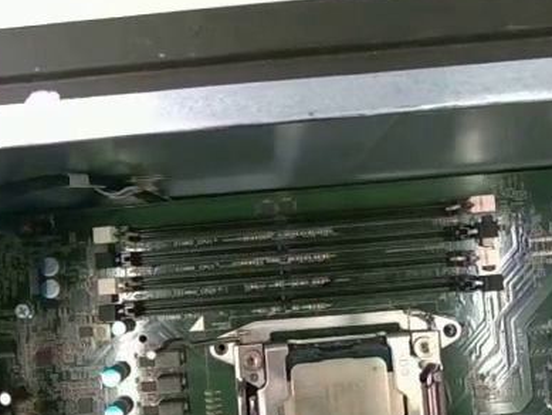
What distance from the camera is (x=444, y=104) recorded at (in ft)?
0.289

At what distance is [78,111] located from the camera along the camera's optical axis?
0.285ft

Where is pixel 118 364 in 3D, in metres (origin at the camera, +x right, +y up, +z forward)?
(-0.065, -0.064, 0.225)

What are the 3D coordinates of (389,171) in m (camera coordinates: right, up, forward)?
(0.043, 0.014, 0.219)

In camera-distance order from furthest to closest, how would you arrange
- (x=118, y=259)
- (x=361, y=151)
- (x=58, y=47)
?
(x=118, y=259) → (x=361, y=151) → (x=58, y=47)

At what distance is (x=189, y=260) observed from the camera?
0.758 ft

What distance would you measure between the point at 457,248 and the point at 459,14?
156mm

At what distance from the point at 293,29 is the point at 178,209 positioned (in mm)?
155

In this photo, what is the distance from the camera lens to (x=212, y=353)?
229 mm

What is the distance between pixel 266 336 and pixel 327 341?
0.025 metres

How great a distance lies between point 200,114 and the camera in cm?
8.7

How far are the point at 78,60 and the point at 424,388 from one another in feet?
0.621

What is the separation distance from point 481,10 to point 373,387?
16.7cm

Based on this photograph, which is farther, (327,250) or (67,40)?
(327,250)

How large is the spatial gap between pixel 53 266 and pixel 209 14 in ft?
0.548

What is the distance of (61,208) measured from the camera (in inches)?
9.19

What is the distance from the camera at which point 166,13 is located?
8.7cm

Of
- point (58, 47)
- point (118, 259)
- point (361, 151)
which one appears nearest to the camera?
point (58, 47)

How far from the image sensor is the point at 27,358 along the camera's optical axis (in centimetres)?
22.8

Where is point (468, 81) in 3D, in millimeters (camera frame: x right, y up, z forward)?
(29, 19, 89)

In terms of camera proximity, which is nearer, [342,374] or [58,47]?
[58,47]

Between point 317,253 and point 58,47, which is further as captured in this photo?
point 317,253

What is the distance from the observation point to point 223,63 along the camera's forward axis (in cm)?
8.8
